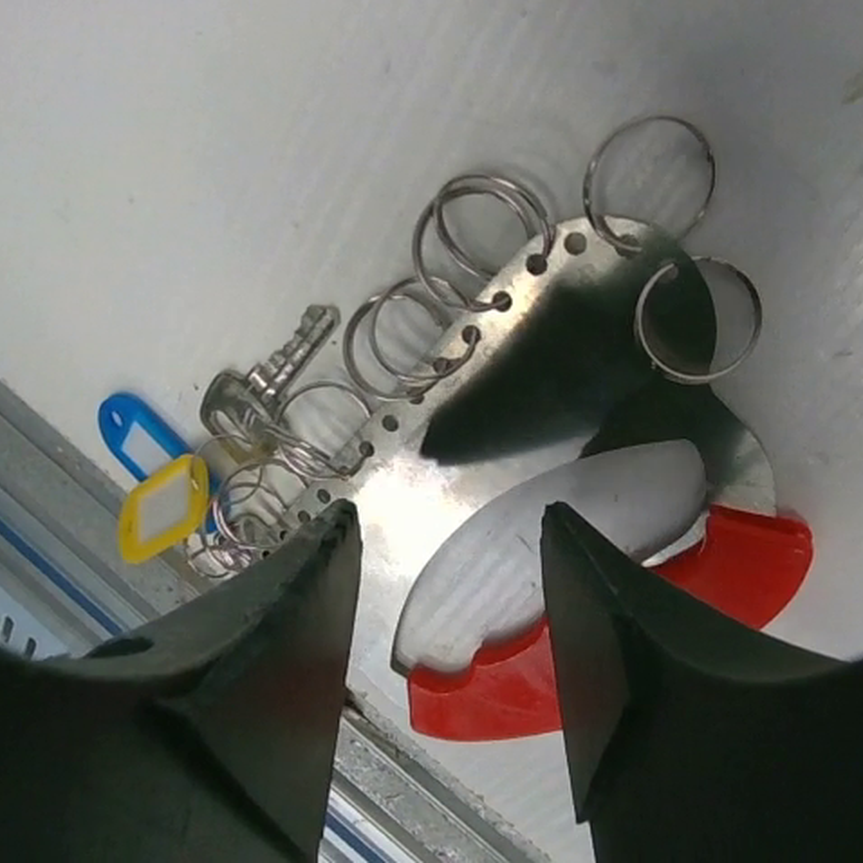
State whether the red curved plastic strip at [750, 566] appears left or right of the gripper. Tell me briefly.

To grasp the red curved plastic strip at [750, 566], the jaws have to slide right.

